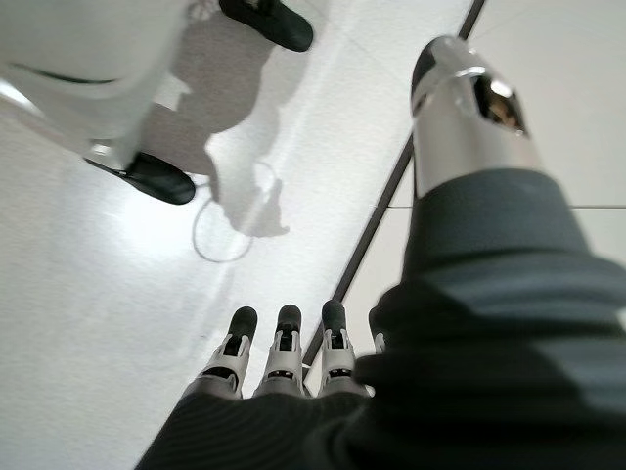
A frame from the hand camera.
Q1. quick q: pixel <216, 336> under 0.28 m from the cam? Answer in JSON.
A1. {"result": false}

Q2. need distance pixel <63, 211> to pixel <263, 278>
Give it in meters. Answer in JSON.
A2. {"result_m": 0.322}

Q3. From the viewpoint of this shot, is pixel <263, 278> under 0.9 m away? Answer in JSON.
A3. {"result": true}

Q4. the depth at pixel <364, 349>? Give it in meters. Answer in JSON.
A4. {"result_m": 0.451}

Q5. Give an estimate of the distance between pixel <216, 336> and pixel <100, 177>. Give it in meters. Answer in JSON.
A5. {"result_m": 0.316}

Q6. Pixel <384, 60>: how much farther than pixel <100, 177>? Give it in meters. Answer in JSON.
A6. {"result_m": 0.120}

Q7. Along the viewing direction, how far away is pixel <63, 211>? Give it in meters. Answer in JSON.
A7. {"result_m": 0.449}

